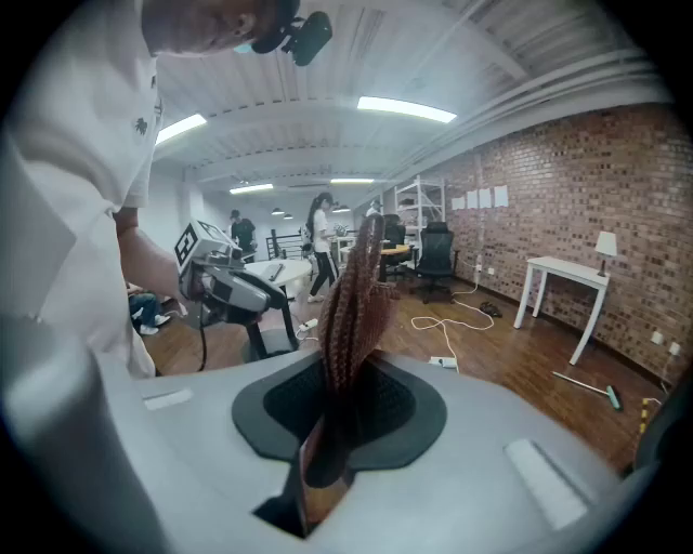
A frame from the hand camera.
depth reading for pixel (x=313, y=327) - 1613 mm
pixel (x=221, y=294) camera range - 162 mm
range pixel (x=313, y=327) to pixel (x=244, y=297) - 1553 mm
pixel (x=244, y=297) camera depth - 168 mm
